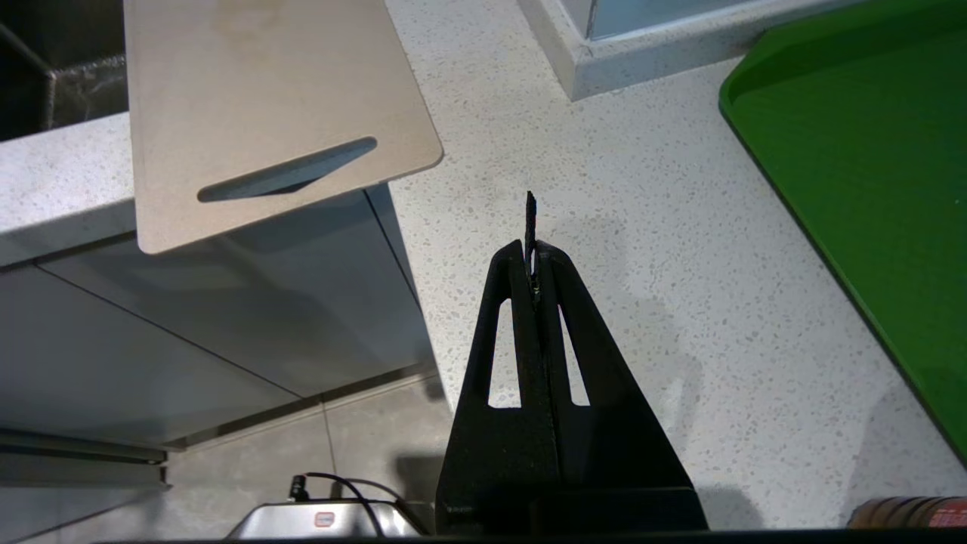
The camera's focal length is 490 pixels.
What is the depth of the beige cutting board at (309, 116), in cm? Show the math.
Real size: about 25.9 cm
Edge pixels: (131, 127), (426, 109)
Size in pixels = sqrt((426 - 131)^2 + (127 - 109)^2) = 296 px
Depth = focal length * real size / size in pixels = 490 * 25.9 / 296 = 42.9 cm
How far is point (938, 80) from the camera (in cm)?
41.6
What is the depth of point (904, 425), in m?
0.309
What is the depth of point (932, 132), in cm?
39.3
